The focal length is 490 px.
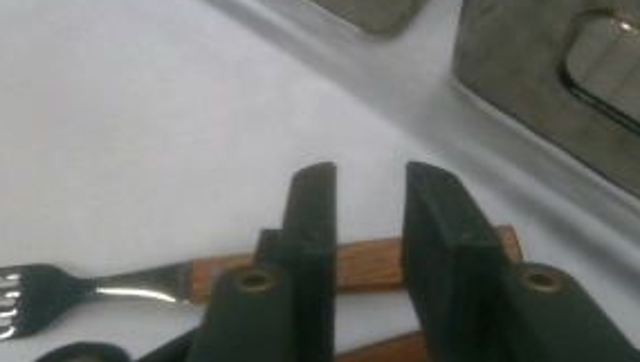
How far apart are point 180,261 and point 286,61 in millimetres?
83

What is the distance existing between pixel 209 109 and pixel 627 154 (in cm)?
13.8

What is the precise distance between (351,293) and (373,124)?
2.31 inches

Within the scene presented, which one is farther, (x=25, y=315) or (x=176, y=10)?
(x=176, y=10)

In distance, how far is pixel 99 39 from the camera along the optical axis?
20.3 centimetres

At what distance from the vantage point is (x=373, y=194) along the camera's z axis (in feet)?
0.532

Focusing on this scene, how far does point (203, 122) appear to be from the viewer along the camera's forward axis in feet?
0.596

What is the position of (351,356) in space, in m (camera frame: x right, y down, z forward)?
(0.009, 0.048, 0.136)

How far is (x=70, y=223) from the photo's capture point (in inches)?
6.88

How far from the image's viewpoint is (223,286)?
69 millimetres

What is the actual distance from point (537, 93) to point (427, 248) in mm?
82

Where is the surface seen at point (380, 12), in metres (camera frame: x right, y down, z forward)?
(0.021, -0.059, 0.170)

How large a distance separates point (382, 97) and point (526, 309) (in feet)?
0.396

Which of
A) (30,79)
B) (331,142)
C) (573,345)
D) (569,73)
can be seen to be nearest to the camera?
(573,345)

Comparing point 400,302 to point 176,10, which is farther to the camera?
point 176,10

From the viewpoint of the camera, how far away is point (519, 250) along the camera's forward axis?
5.68 inches

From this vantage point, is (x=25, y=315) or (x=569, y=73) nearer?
(x=569, y=73)

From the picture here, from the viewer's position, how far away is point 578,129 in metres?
0.141

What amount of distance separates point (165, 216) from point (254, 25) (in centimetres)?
8.3

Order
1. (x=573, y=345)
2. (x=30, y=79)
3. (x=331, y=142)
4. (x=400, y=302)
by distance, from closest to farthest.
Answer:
(x=573, y=345)
(x=400, y=302)
(x=331, y=142)
(x=30, y=79)

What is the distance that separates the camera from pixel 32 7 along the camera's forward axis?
0.706 ft

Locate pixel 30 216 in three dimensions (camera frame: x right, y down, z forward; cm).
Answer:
(-10.5, 1.3, 17.8)

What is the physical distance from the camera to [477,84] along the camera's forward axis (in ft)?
0.532
